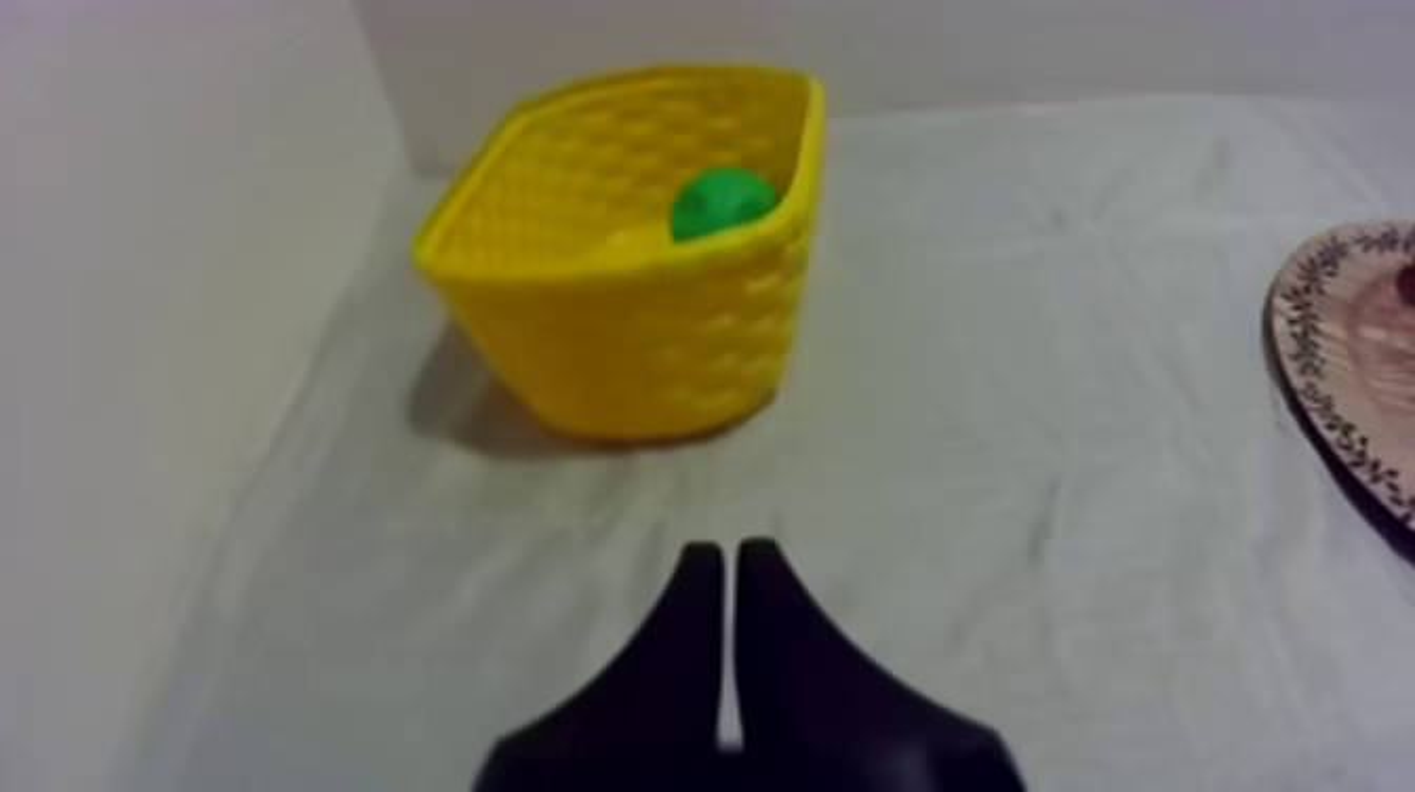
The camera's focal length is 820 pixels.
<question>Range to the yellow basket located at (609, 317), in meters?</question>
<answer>0.343 m</answer>
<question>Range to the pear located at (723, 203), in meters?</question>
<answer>0.466 m</answer>
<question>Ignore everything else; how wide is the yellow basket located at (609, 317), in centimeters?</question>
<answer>18.8 cm</answer>
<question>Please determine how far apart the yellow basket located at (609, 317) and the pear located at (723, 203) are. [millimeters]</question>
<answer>155 mm</answer>
